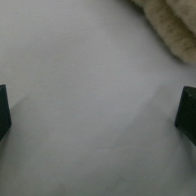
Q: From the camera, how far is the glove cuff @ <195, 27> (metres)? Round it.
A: Looking through the camera, the glove cuff @ <195, 27> is about 0.10m away.
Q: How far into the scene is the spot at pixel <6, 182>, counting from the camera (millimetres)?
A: The camera sees the spot at pixel <6, 182> at a depth of 82mm.
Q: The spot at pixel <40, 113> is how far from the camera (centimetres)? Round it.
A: The spot at pixel <40, 113> is at a depth of 10cm.
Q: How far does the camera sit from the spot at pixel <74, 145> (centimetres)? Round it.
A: The spot at pixel <74, 145> has a depth from the camera of 9cm.
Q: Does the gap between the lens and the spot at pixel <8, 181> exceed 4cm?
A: Yes.
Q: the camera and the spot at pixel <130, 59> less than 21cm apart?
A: Yes.
